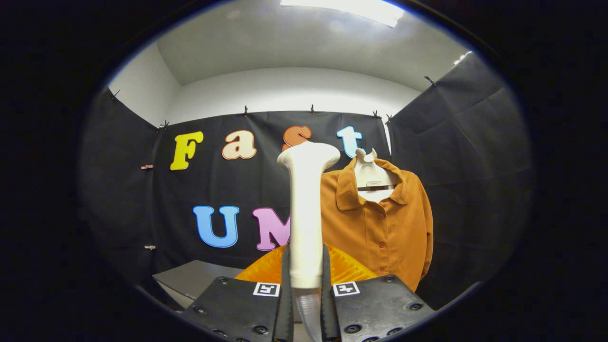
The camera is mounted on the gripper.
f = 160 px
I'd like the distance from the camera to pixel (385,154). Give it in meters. About 1.135 meters from the camera.
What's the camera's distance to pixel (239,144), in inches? Somewhere near 37.2 inches.
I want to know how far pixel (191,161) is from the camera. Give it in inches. 33.2 inches, roughly.
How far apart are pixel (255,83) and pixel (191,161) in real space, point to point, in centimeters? Roughly 98.6 centimeters.
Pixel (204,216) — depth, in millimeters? Around 788 millimeters.
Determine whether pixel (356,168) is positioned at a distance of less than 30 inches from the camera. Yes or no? Yes.
